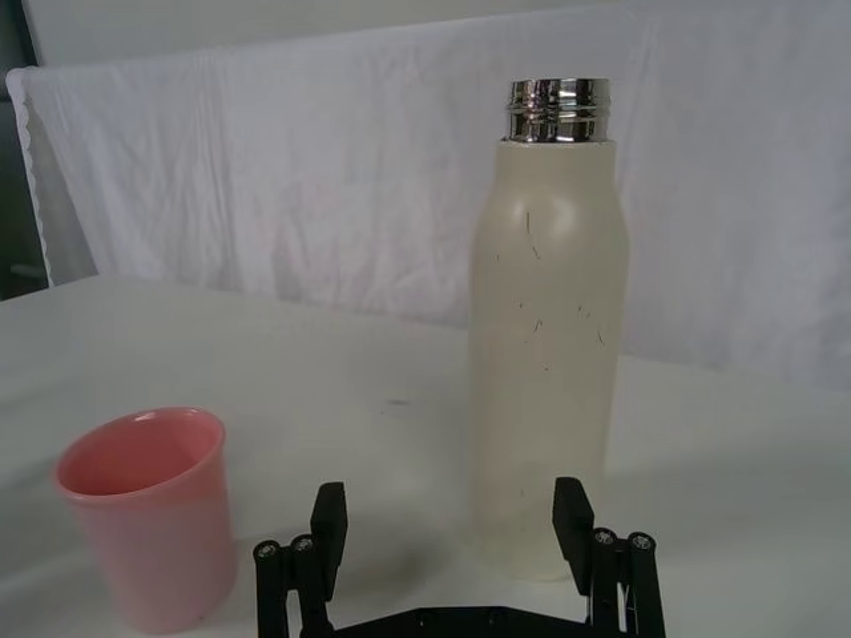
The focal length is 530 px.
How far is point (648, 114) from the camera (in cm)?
47.0
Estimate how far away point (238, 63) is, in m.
0.654
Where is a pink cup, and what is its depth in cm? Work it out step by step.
Pixel: (154, 452)
Edge pixels: (121, 418), (215, 607)
Apparent span = √((215 - 121)² + (607 - 418)²) = 211 px
Actual span ≈ 9.9 cm
Depth = focal length × actual span / apparent span = 530 × 9.9 / 211 = 24.9 cm
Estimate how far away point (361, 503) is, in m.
0.317
